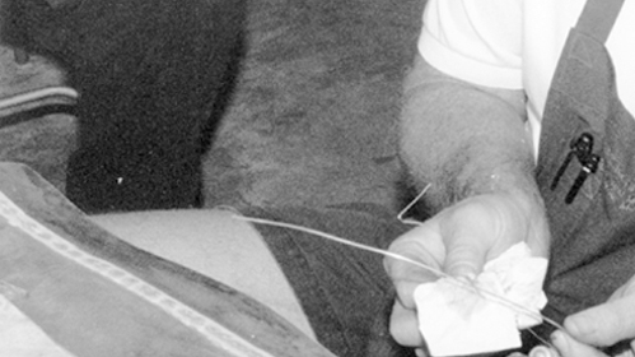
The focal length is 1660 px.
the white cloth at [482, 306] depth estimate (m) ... 1.0
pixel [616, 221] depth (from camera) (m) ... 1.3
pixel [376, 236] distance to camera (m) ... 1.4
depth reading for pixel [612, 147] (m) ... 1.3
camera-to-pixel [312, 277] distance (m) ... 1.3
